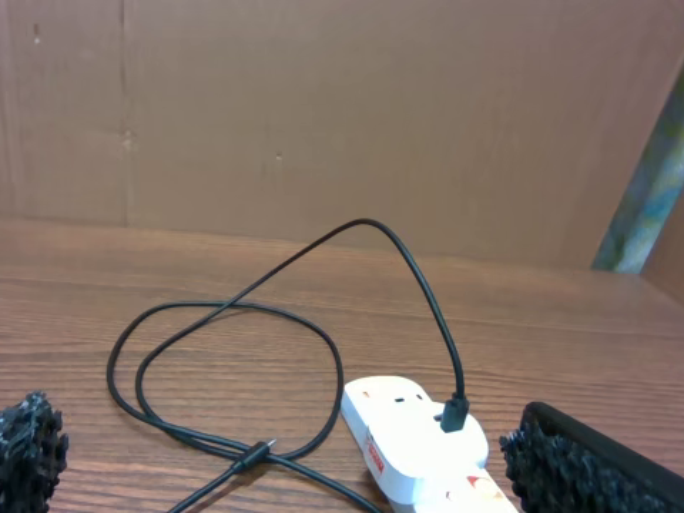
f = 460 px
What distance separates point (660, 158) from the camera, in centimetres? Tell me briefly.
Roughly 64.8 cm from the viewpoint.

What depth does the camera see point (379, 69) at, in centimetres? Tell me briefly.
Depth: 55.7 cm.

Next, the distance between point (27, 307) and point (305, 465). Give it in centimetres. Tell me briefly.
29.8 cm

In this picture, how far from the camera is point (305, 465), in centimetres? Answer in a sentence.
I'd estimate 30.6 cm.

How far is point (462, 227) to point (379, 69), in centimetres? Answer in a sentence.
That's roughly 23.9 cm.

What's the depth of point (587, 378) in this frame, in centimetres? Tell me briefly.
Estimated at 45.1 cm.

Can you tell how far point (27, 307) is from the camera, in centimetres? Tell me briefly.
Looks like 40.1 cm.

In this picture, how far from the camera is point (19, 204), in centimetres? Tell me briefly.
Somewhere near 56.5 cm.

